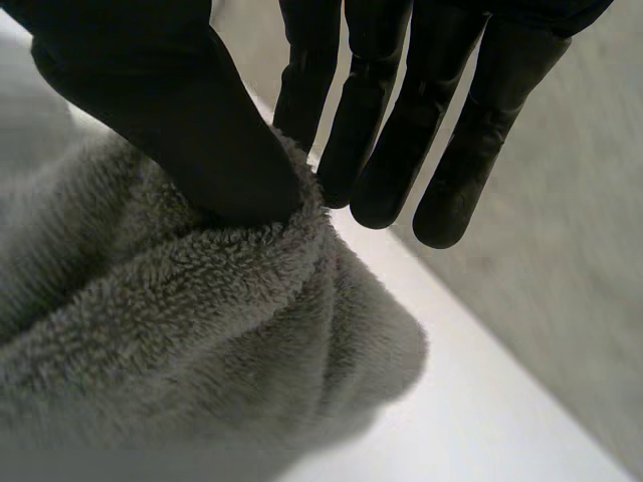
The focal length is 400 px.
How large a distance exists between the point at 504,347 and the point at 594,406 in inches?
5.17

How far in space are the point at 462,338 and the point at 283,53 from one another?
2.057 ft

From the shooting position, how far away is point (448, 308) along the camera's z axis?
1.909 ft

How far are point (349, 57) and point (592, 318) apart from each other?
0.570m

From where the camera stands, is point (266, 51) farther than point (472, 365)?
Yes

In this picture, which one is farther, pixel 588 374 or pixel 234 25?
pixel 234 25

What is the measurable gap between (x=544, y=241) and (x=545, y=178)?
0.090 metres

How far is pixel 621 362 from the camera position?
523 mm

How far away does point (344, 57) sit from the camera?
2.353 feet

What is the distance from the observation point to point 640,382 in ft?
1.686

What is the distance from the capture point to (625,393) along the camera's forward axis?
20.57 inches

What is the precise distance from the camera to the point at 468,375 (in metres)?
0.481

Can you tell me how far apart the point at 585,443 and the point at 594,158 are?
1.254 ft

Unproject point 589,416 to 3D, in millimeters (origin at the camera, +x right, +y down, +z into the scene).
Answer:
(377, 249, 545)

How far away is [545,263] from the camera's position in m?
0.565

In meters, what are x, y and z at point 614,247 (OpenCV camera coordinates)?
(0.394, 0.013, 0.521)

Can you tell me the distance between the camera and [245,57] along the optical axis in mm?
843

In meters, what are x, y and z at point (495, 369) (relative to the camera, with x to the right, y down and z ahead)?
(0.240, 0.177, 0.531)

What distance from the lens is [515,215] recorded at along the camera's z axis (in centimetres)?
58.3

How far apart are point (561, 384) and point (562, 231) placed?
219 millimetres
